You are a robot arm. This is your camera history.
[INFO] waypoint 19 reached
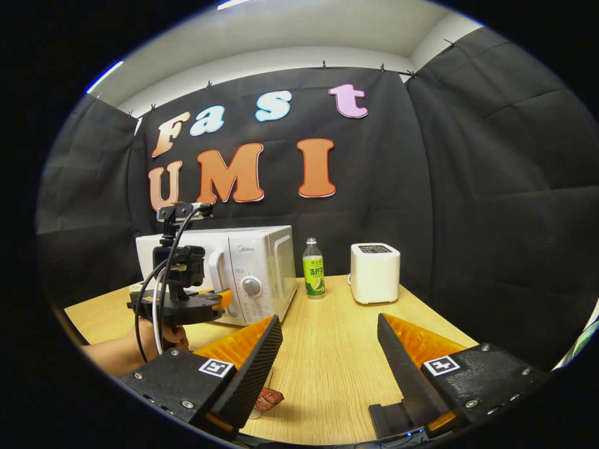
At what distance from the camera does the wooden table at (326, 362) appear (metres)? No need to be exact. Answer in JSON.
{"answer_m": 0.27}
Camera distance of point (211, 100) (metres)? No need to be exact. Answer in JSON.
{"answer_m": 0.88}
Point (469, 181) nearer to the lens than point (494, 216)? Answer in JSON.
{"answer": false}
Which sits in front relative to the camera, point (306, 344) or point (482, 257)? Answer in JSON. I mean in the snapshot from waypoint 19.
{"answer": "point (306, 344)"}
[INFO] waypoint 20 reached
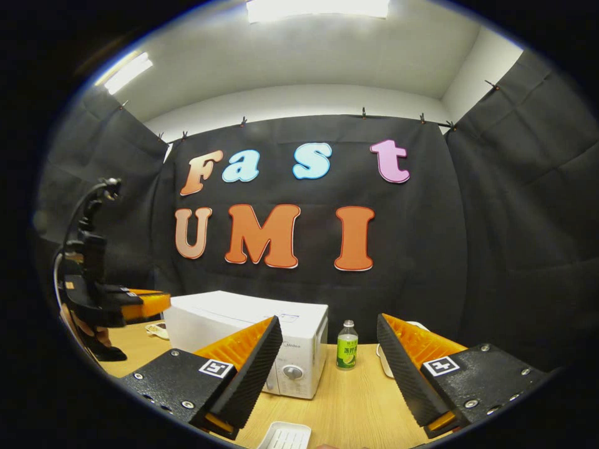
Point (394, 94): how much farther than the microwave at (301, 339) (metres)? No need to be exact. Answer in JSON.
{"answer_m": 1.09}
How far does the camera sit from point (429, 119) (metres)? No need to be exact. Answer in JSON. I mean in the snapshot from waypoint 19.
{"answer_m": 0.70}
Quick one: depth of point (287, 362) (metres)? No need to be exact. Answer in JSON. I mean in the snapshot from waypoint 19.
{"answer_m": 0.28}
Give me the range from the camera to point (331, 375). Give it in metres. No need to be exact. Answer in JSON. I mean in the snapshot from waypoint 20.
{"answer_m": 0.44}
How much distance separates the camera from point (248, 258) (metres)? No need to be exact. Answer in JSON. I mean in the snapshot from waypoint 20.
{"answer_m": 0.87}
